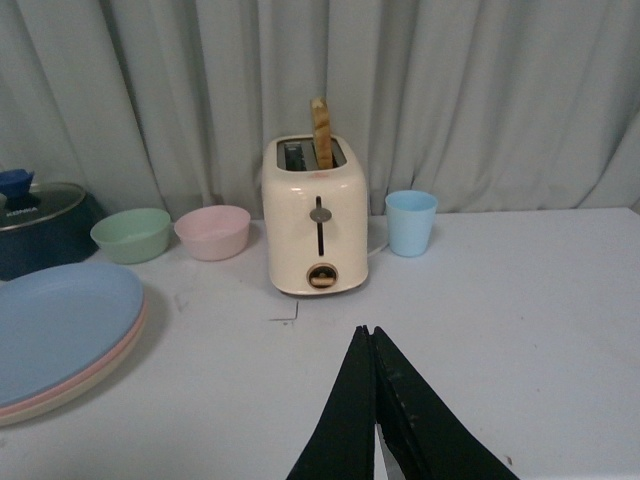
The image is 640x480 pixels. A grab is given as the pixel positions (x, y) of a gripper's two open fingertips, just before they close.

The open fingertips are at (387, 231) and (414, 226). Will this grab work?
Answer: No

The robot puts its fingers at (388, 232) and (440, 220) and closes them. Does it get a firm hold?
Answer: Yes

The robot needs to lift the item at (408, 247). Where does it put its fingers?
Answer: [[379, 221], [437, 229]]

